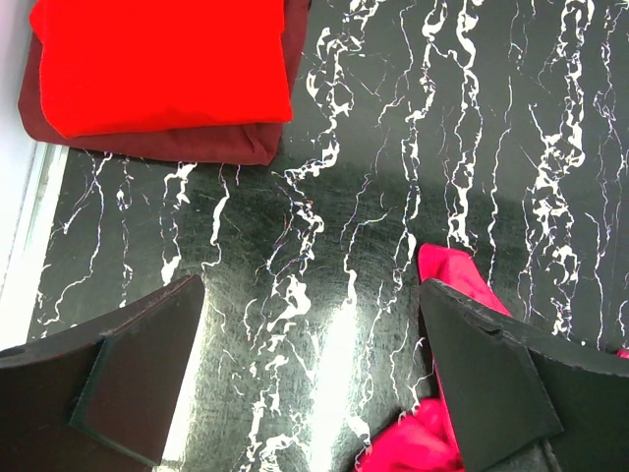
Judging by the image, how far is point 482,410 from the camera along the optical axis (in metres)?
0.10

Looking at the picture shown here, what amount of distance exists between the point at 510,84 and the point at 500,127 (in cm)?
5.3

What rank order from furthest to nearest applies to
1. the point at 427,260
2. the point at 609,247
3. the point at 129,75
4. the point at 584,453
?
the point at 609,247
the point at 427,260
the point at 129,75
the point at 584,453

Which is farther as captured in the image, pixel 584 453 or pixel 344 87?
pixel 344 87

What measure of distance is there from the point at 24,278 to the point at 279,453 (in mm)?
288

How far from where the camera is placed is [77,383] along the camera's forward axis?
0.237 feet

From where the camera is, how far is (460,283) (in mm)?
373

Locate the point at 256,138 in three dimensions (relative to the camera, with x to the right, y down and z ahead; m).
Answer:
(-0.054, -0.091, 0.344)

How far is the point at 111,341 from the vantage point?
0.09 meters

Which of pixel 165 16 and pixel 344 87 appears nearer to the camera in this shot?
pixel 165 16

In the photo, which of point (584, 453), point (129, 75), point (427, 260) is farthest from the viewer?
point (427, 260)

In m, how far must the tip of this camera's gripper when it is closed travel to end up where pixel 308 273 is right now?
0.23

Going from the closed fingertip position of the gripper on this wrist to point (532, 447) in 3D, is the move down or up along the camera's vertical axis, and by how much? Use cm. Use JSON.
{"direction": "down", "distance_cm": 2.2}

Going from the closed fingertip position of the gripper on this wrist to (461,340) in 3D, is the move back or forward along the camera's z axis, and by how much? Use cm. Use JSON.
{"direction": "back", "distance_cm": 3.8}

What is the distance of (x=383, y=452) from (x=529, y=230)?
0.28 meters

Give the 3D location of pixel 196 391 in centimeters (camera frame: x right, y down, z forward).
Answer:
(-11.3, 14.4, 36.0)

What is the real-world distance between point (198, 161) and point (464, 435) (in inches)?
12.49

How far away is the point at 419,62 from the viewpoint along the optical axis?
41.5 centimetres

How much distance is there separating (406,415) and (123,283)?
30.7 cm

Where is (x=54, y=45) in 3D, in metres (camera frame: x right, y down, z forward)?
(-0.210, -0.155, 0.304)

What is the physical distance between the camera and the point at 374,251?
394 millimetres

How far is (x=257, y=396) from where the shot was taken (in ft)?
1.21

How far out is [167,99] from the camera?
1.010 feet

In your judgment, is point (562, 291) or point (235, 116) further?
point (562, 291)

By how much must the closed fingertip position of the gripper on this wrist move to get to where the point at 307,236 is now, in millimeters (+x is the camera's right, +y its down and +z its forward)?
(-7, -22, 236)

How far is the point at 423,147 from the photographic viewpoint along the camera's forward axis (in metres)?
0.41

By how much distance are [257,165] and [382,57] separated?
0.590ft
